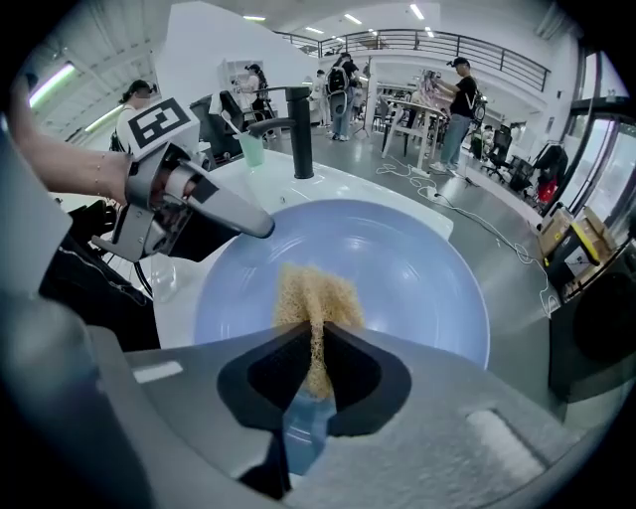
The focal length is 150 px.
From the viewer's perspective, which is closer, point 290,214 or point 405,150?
point 290,214

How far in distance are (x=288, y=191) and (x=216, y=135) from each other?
8.040 ft

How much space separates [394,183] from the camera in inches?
50.56

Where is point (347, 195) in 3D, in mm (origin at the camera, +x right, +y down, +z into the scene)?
(53, -96, 258)

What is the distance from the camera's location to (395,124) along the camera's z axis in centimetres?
133.5

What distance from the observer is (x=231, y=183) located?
0.371 m

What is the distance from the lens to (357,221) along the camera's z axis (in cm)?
17.4

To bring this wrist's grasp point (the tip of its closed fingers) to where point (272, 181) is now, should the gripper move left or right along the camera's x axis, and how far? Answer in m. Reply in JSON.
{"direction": "left", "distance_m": 0.101}

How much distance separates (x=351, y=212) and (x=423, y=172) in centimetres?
186.9

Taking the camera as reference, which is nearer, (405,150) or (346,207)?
(346,207)

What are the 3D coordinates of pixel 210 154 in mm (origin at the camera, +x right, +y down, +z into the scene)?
(-831, -727, 899)

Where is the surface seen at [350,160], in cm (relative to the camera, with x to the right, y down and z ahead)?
(40.4, -109.7, 169.2)

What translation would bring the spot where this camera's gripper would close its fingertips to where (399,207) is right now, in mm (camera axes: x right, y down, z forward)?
(140, -120, 115)

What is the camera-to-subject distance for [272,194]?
0.322 meters

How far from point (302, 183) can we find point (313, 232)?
0.173 metres

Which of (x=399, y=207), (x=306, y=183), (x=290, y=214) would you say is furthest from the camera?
(x=306, y=183)

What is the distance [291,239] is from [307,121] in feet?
0.739

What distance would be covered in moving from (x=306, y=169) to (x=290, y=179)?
0.153ft

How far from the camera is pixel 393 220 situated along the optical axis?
0.516ft

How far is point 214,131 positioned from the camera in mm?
1560

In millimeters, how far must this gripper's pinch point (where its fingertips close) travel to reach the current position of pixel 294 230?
106

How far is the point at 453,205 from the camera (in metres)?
1.068

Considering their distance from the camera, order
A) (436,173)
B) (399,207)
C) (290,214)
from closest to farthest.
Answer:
(290,214) → (399,207) → (436,173)

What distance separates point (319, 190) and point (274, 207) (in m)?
0.104

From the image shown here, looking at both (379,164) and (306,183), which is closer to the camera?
(306,183)

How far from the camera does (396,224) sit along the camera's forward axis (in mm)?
156
